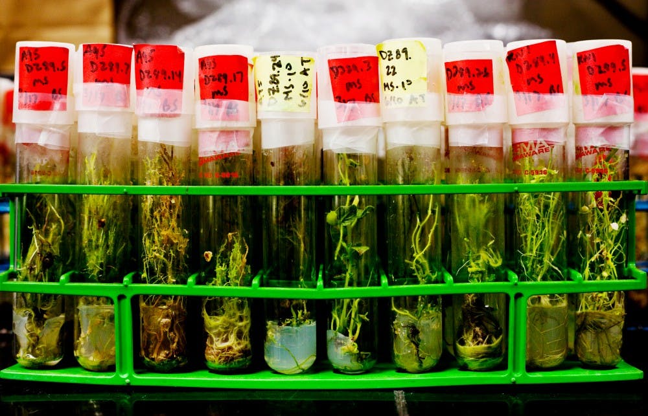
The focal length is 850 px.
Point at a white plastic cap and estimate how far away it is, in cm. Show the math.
Pixel: (164, 93)
Endpoints: (161, 45), (167, 142)
Size in pixels = √((167 - 161)² + (142 - 45)²) = 97 px
Actual size ≈ 4.7 cm
Depth = focal length × actual size / size in pixels = 850 × 4.7 / 97 = 41.2 cm
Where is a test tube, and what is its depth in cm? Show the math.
Pixel: (413, 211)
Endpoints: (411, 40), (416, 371)
Size in pixels = √((416 - 411)² + (371 - 40)²) = 331 px
Actual size ≈ 16.0 cm
Depth = focal length × actual size / size in pixels = 850 × 16.0 / 331 = 41.1 cm
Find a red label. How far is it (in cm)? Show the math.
Pixel: (534, 76)
Endpoints: (533, 112), (536, 43)
Size in pixels = √((536 - 533)² + (112 - 43)²) = 69 px
Actual size ≈ 3.3 cm
Depth = focal length × actual size / size in pixels = 850 × 3.3 / 69 = 40.7 cm
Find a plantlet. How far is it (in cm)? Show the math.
Pixel: (102, 246)
Endpoints: (96, 370), (107, 137)
Size in pixels = √((107 - 96)² + (370 - 137)²) = 233 px
Actual size ≈ 11.5 cm
Depth = focal length × actual size / size in pixels = 850 × 11.5 / 233 = 42.0 cm
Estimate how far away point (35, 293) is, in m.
0.418
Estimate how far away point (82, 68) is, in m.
0.412
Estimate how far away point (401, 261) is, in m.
0.419
